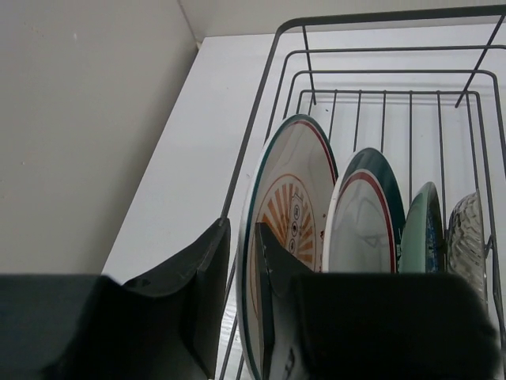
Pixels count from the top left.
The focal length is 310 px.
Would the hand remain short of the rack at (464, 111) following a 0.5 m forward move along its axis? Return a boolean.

False

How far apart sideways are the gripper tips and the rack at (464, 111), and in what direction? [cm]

right 26.3

